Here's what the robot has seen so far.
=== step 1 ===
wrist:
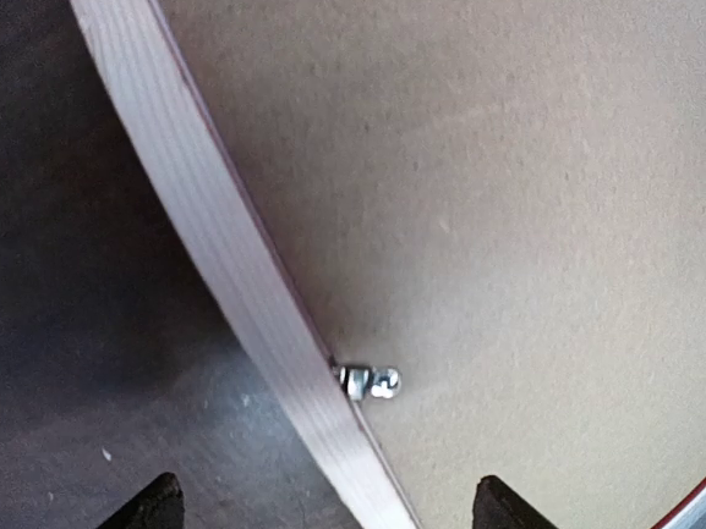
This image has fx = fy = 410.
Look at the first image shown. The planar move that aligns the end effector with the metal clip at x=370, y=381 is 1.1 centimeters right and 1.6 centimeters up.
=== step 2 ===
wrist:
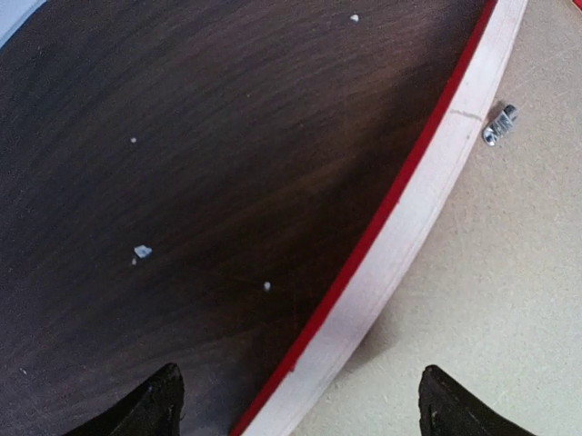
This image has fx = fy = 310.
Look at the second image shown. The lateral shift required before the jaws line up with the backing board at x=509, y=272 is 9.7 centimeters right.
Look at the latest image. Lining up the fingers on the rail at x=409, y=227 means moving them 4.0 centimeters right and 4.2 centimeters up.
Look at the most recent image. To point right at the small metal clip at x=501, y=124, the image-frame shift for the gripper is up.
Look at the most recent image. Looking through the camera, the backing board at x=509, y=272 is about 11.8 centimeters away.
